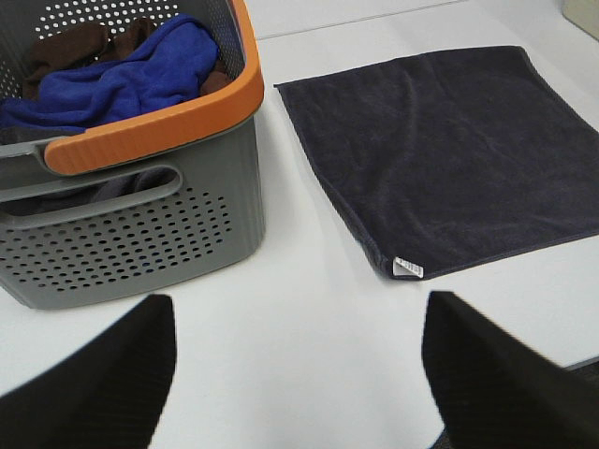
What lateral and vertical jog brings the TCP onto the line toward the blue cloth near column 163, row 74? Measure in meters. Return JSON. Use signs: + is right and up.
Answer:
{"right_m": -0.140, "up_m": 0.025}
Tell me the sideways offset of the towel near column 454, row 164 relative to the end effector. Measure in meters. Return JSON. Positive means right.
Answer:
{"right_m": 0.180}
what sideways move puts the gripper in line with the grey basket near column 146, row 240? Measure in meters. Return JSON. Count right as positive.
Answer:
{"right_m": -0.115}
fingertips to the blue cloth near column 163, row 74, forward component along the gripper's axis only? Measure in meters. Return JSON.
Answer:
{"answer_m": 0.422}
